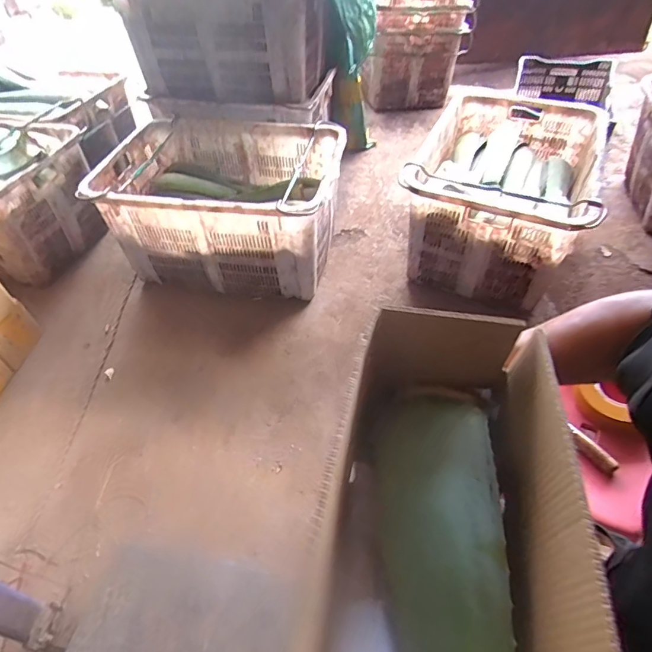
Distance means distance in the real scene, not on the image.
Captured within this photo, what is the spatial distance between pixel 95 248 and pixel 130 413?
2.354ft

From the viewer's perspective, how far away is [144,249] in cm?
133.3

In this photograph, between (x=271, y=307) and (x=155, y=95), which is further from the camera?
(x=155, y=95)

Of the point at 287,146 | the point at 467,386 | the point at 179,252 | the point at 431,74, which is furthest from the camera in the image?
the point at 431,74

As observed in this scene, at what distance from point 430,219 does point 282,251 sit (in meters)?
0.424

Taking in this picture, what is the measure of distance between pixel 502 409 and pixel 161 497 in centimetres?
81.0

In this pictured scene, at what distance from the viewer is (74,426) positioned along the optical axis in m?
1.131

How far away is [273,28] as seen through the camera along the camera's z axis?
140.3 cm

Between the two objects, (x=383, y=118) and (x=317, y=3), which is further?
(x=383, y=118)

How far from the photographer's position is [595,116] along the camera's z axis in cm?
152.9

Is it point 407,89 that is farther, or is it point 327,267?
point 407,89

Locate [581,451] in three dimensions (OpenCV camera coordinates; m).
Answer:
(0.439, 0.216, 0.764)

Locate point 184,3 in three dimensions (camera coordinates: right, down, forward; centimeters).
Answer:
(-45.1, -102.9, 141.8)

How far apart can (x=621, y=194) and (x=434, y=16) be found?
1.292 metres

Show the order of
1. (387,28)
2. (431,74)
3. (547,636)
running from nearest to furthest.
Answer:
(547,636)
(387,28)
(431,74)

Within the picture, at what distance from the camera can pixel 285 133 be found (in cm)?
145.1

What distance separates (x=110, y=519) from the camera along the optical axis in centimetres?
95.6

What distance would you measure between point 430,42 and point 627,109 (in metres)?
1.049

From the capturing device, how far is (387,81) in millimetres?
2453

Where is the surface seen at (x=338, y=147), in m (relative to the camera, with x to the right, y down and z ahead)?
(0.036, -0.524, 1.304)

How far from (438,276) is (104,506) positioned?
1080mm

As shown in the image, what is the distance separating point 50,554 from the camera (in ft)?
2.974

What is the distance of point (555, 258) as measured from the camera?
1170 mm
